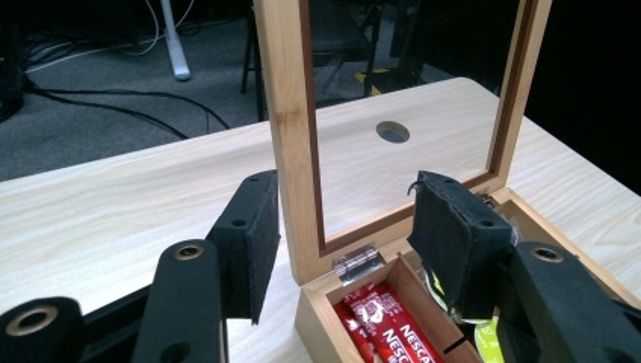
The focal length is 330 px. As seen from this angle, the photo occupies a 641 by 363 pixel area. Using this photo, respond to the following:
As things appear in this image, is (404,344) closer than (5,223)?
Yes

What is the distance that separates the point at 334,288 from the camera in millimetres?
227

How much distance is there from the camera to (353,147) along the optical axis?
215 mm

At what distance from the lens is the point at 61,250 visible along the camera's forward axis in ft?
0.970

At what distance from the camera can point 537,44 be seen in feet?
0.837

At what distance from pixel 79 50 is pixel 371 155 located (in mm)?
1974

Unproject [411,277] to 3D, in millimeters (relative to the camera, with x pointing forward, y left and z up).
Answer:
(244, -68, -71)

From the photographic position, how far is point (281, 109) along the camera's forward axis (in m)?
0.168

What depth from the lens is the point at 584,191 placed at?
0.440 metres

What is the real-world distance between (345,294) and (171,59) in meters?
1.731

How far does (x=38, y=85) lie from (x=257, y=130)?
1.529 meters

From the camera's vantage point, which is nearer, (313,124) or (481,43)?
(313,124)

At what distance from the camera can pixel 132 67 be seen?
5.226 feet

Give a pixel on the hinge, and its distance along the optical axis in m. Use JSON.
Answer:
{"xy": [359, 262], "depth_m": 0.243}

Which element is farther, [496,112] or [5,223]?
[5,223]

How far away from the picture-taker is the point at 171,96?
58.04 inches

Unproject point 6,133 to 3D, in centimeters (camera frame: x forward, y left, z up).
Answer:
(119.6, 115.1, 17.6)

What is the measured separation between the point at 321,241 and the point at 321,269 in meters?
0.024
